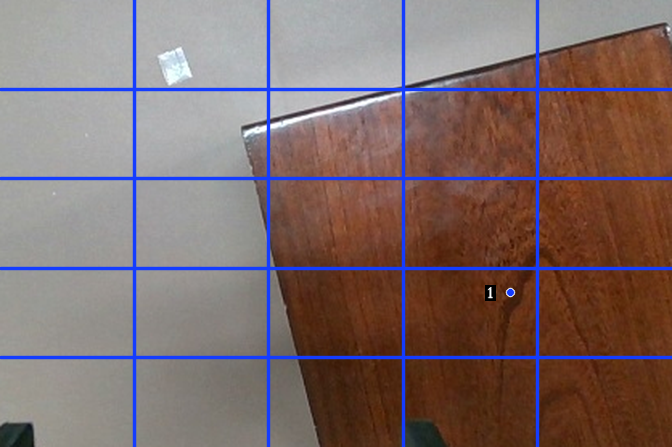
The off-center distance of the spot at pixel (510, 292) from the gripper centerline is 16.4 centimetres to the right.
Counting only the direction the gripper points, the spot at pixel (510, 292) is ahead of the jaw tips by 21.4 centimetres.
